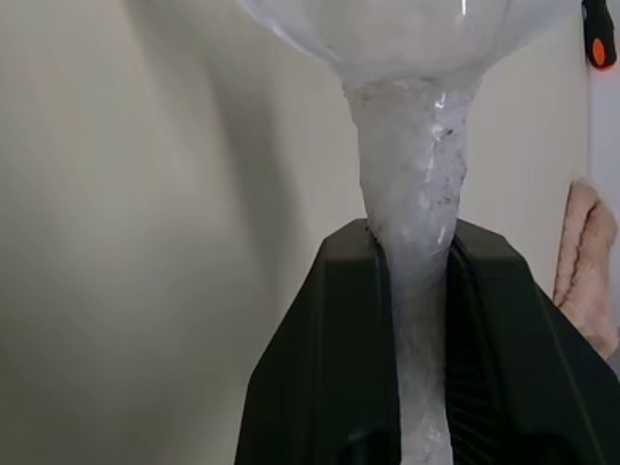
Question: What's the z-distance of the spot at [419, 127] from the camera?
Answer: Approx. 0.075 m

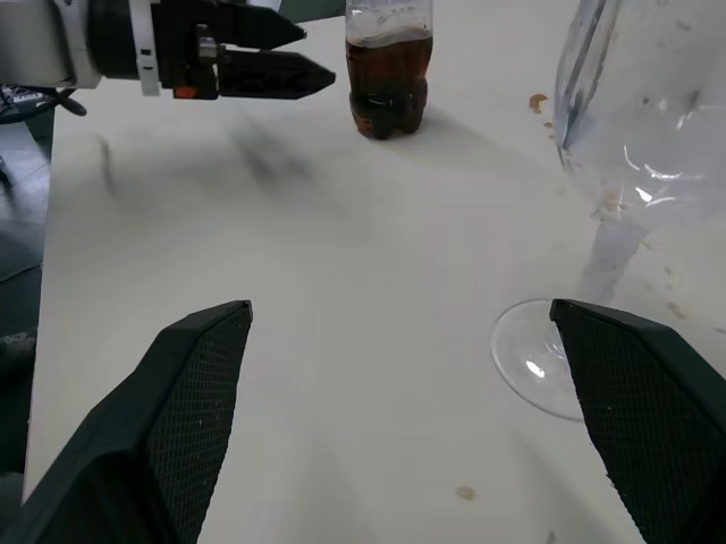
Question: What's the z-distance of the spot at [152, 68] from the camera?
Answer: Approx. 0.249 m

